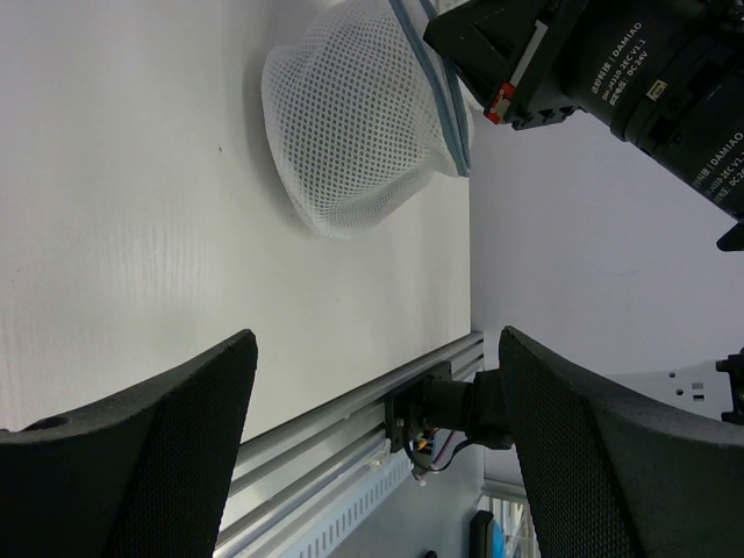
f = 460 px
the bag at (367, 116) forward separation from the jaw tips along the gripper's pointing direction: 0.184 m.
